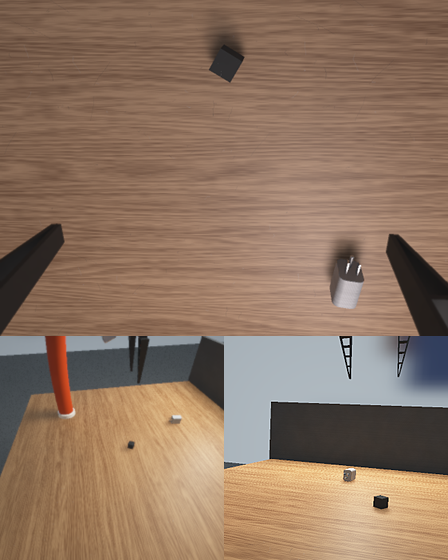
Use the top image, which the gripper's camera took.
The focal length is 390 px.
end effector lateral offset to the plug: right: 10.6 centimeters
gripper tip distance to the block: 26.1 centimeters
approach-axis distance from the fingertips to the plug: 24.2 centimeters
Own-frame vertical TCP shift toward the plug: down
